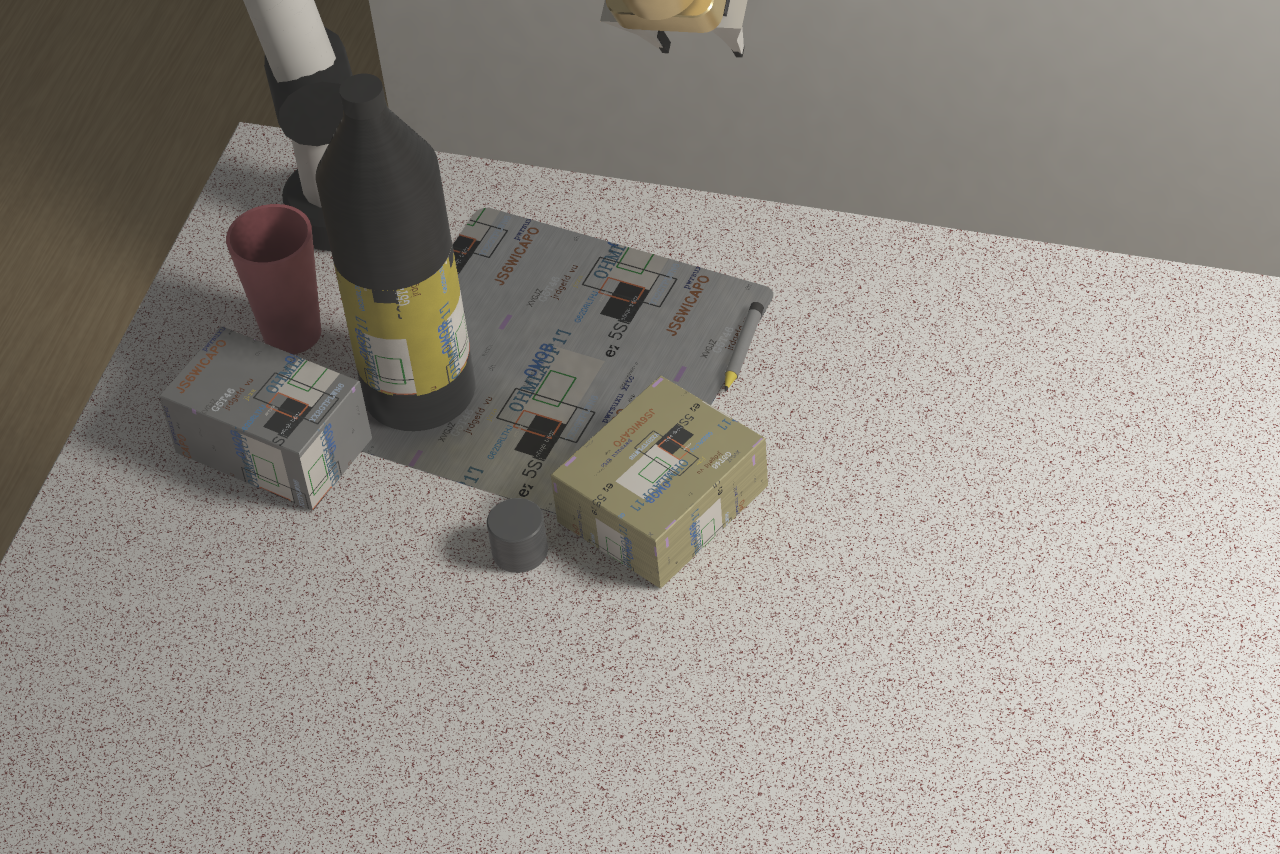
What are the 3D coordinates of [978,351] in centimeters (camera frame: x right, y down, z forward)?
(26.0, -5.8, 213.6)

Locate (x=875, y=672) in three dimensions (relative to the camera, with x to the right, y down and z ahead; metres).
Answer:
(0.165, 0.172, 1.945)

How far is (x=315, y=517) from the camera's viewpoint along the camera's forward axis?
207.3 centimetres

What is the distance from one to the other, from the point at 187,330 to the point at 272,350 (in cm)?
14.2

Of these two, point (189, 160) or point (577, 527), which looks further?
point (189, 160)

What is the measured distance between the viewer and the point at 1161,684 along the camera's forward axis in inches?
75.65

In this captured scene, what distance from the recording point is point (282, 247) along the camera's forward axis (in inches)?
85.19

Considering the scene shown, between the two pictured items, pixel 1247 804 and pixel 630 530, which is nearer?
pixel 1247 804

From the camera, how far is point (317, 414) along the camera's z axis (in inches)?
80.70

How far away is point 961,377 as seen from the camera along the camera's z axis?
2.120 meters

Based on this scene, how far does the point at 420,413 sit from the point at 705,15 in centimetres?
37.4

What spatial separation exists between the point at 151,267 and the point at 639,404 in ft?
4.855

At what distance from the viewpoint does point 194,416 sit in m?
2.067

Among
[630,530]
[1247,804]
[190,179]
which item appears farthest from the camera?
[190,179]

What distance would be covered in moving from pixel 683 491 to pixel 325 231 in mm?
426

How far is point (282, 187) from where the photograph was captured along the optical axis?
231.1cm

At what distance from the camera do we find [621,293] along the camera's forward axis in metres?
2.202
